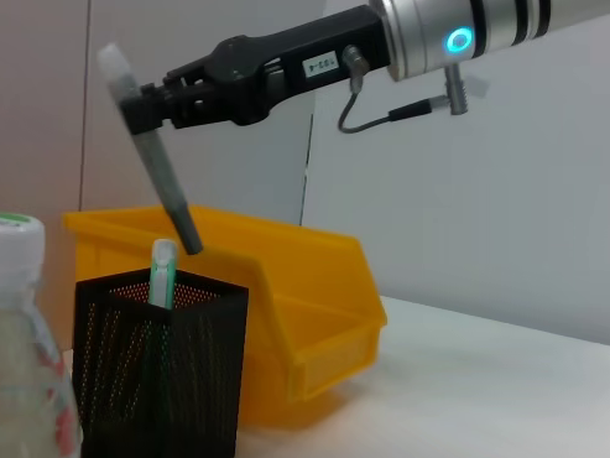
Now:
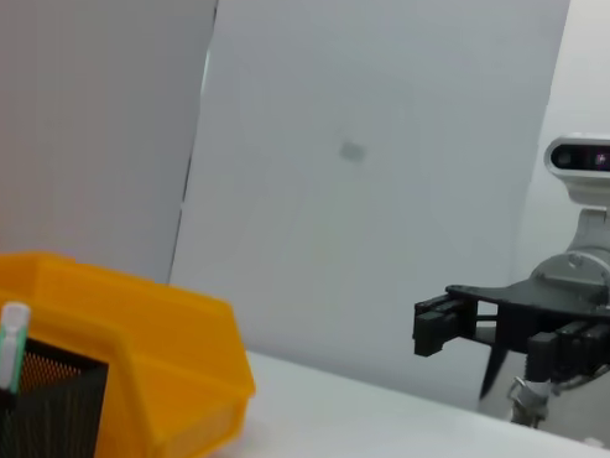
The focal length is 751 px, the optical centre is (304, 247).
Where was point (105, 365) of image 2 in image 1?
[246, 290]
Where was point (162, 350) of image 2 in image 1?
[297, 287]
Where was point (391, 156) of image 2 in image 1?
[517, 90]
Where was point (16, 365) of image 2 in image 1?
[169, 293]
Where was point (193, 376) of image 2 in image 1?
[327, 310]
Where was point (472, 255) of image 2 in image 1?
[608, 187]
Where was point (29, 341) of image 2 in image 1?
[178, 272]
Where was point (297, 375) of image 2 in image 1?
[429, 316]
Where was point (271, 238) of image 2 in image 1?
[396, 183]
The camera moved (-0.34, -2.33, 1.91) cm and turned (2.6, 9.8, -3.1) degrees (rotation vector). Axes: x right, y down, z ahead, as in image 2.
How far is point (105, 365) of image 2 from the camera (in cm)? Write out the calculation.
Same point in image 1: (246, 290)
Lens distortion: small
Corrected for the turn = (246, 290) rotated by (-2.6, -9.8, 3.1) degrees = (110, 319)
Parallax in y = 319 − 365 = -46 px
Pixels from centre = 319 − 247 = 72 px
Depth = (focal length × move down − pixels from centre × move ahead) ÷ parallax = (751 × (-2.33) − 72 × 1.91) ÷ (-46) = (-1749.83 − 137.52) ÷ (-46) = -1887.35 ÷ (-46) = 41.0 cm
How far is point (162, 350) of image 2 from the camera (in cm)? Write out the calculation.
Same point in image 1: (297, 287)
Lens distortion: small
Corrected for the turn = (297, 287) rotated by (-2.6, -9.8, 3.1) degrees = (164, 318)
Parallax in y = 318 − 350 = -32 px
Pixels from centre = 318 − 247 = 71 px
Depth = (focal length × move down − pixels from centre × move ahead) ÷ parallax = (751 × (-2.33) − 71 × 1.91) ÷ (-32) = (-1749.83 − 135.61) ÷ (-32) = -1885.44 ÷ (-32) = 58.9 cm
